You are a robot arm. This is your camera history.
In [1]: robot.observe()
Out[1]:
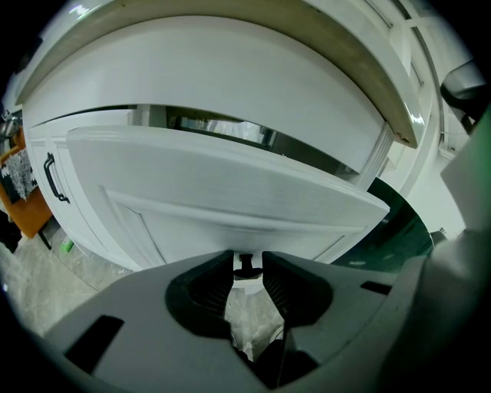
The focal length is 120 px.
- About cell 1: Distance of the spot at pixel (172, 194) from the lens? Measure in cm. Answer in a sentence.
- The picture puts the spot at pixel (172, 194) at a depth of 6.4 centimetres.
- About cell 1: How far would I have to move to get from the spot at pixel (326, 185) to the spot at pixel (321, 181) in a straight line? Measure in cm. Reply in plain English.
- Straight-line distance, the spot at pixel (326, 185) to the spot at pixel (321, 181): 0.6 centimetres.
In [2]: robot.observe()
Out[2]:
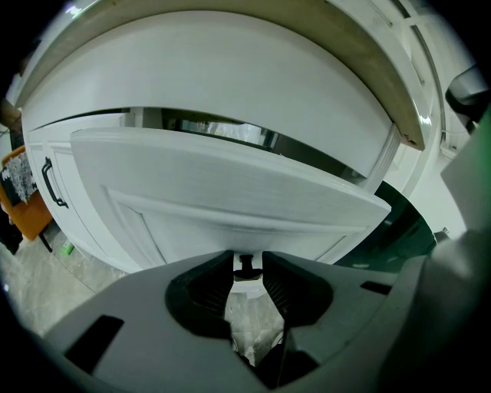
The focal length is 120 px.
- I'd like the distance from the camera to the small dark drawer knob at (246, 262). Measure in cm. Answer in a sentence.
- The small dark drawer knob at (246, 262) appears at a camera distance of 10.1 centimetres.
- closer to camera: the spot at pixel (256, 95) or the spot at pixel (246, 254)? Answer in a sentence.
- Comparing how far the spot at pixel (256, 95) and the spot at pixel (246, 254) are from the camera, the nearer is the spot at pixel (256, 95).
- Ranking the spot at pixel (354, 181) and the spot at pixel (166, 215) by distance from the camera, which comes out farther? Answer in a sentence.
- For the spot at pixel (354, 181) versus the spot at pixel (166, 215), the deeper object is the spot at pixel (354, 181).
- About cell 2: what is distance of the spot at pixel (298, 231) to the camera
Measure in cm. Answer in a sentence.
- The spot at pixel (298, 231) has a depth from the camera of 9.5 centimetres.
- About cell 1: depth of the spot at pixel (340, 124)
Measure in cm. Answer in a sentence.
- The spot at pixel (340, 124) has a depth from the camera of 9.2 centimetres.
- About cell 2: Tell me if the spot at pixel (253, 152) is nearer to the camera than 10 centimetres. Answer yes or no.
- Yes
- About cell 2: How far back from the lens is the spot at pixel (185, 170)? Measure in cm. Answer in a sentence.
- The spot at pixel (185, 170) appears at a camera distance of 6.1 centimetres.
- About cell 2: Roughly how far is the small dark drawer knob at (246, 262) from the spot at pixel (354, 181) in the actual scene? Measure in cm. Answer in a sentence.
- distance from the small dark drawer knob at (246, 262) to the spot at pixel (354, 181) is roughly 17.7 centimetres
